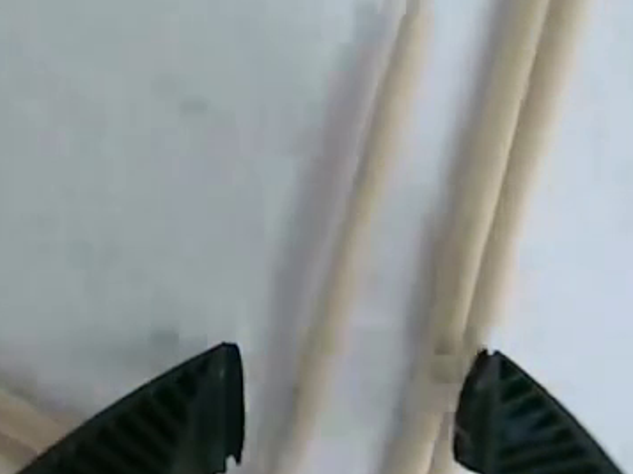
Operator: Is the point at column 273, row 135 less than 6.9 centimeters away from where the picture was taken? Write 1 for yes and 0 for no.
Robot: 0
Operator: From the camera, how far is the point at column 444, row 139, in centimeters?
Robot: approx. 14.9 centimeters
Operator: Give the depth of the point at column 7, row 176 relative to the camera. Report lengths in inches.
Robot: approx. 5.4 inches
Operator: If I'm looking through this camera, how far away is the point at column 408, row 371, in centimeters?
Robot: approx. 15.3 centimeters
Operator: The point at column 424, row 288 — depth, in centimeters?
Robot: approx. 15.2 centimeters
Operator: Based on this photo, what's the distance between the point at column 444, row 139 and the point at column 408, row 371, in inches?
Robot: approx. 1.7 inches
